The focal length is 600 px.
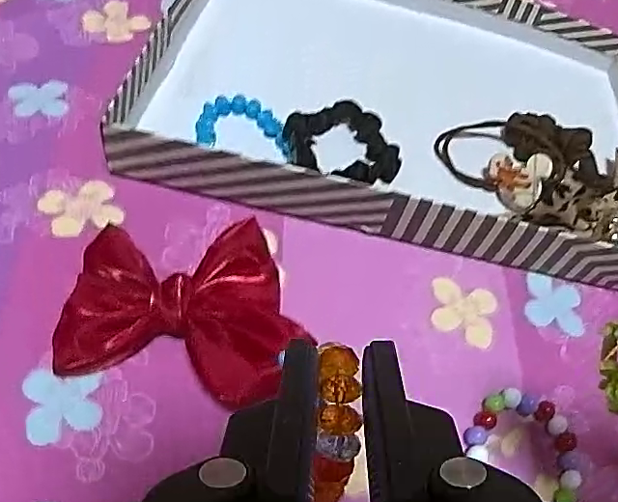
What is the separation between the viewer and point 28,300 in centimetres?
25.3

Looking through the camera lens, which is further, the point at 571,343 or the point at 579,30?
the point at 579,30

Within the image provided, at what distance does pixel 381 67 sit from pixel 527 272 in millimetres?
169

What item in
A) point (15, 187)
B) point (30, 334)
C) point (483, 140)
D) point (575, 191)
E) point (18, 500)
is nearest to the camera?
point (18, 500)

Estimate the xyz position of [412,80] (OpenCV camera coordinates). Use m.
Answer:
(0.068, -0.112, 0.378)

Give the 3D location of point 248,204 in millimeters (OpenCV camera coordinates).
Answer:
(-30, -23, 298)

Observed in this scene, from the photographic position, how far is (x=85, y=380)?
0.777 ft

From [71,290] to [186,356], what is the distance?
0.208 ft

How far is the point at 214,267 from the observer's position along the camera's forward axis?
0.835 ft

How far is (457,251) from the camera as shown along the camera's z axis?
30.0cm

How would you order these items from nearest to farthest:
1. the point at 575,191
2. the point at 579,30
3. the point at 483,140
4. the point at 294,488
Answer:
the point at 294,488, the point at 575,191, the point at 483,140, the point at 579,30

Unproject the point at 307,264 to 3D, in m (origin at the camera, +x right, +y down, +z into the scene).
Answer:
(-0.001, 0.006, 0.288)

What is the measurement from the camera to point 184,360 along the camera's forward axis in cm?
25.0

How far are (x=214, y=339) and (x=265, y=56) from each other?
207mm

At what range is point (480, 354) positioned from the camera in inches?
10.72

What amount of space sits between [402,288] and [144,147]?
5.60 inches

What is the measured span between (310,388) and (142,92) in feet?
0.84

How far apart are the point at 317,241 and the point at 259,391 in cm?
9.2

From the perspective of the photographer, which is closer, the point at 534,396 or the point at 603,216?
the point at 534,396

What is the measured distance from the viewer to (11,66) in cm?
33.5

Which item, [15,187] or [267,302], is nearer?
[267,302]

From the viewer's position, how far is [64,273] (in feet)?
0.87

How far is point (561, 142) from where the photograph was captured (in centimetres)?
33.7
